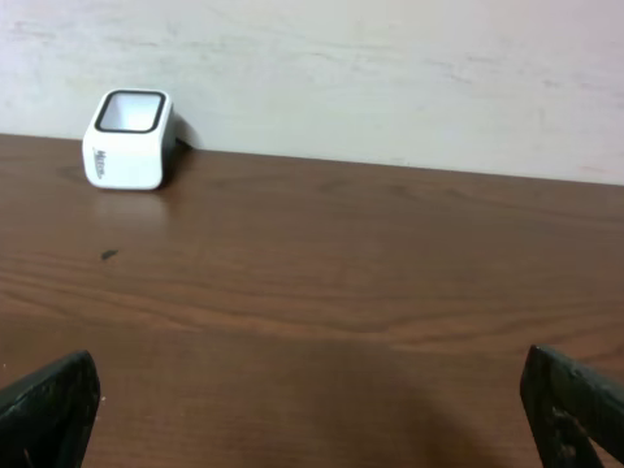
Operator: What's the camera's distance to pixel 317,277?
(A) 37.8 cm
(B) 64.4 cm
(C) 13.0 cm
(D) 22.2 cm
Robot: (A)
Operator: Please give distance of pixel 50,239 from pixel 259,397.
(A) 26.7 cm
(B) 43.4 cm
Robot: (A)
Operator: If I'm looking through this camera, how far away is pixel 256,403?
(A) 44.5 cm
(B) 26.6 cm
Robot: (B)
Operator: Give the 3D distance separating pixel 234,337 and pixel 527,121.
(A) 115.5 cm
(B) 30.8 cm
(C) 47.9 cm
(D) 74.4 cm
Robot: (C)
Operator: Is pixel 234,337 less than 10 cm away from where the picture was taken?
(A) No
(B) Yes
Robot: (A)
Operator: camera to pixel 50,239 distance pls
(A) 72.7 cm
(B) 39.3 cm
(C) 21.2 cm
Robot: (B)
